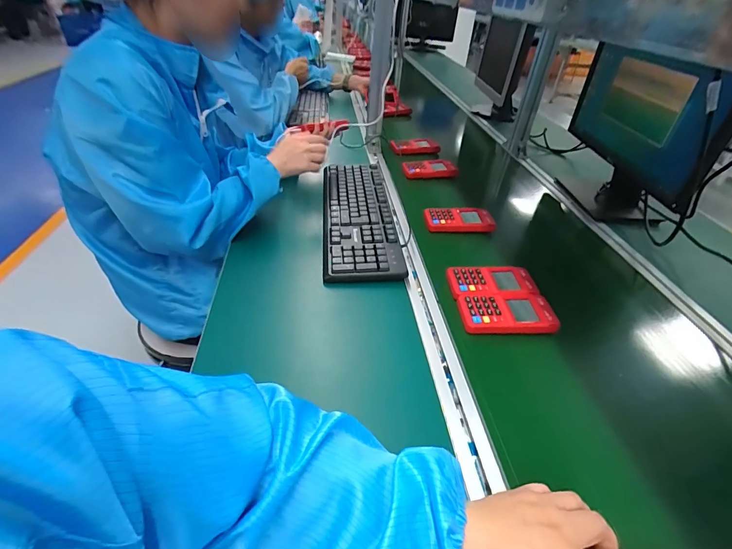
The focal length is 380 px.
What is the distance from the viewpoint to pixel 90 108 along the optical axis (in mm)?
553

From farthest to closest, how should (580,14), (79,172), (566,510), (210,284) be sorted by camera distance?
(210,284)
(79,172)
(580,14)
(566,510)

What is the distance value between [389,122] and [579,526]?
1.295 meters

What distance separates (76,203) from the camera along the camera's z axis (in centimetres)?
67.9

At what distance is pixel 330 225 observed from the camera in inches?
28.61

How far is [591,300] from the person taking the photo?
982 mm

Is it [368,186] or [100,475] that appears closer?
[100,475]

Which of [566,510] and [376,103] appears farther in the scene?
[376,103]

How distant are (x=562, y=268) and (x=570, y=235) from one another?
102 millimetres

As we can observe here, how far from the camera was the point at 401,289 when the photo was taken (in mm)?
610

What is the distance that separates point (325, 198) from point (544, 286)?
2.300ft

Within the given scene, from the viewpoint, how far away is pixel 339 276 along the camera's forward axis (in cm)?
61.1

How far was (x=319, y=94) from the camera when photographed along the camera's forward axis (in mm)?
1575

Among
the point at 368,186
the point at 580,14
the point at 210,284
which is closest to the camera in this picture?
the point at 580,14

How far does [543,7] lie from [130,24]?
0.629 meters

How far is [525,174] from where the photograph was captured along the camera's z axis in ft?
3.932

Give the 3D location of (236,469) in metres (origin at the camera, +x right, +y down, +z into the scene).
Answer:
(-0.093, 0.140, 0.270)

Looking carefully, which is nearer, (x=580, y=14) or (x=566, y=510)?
(x=566, y=510)

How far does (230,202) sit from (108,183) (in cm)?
18.6

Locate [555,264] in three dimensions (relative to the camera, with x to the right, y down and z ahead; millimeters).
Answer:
(551, -30, 1090)

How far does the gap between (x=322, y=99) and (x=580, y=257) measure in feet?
3.493

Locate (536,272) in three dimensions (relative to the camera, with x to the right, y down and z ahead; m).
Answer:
(0.518, -0.007, 1.142)

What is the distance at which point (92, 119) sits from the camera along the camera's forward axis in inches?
21.81
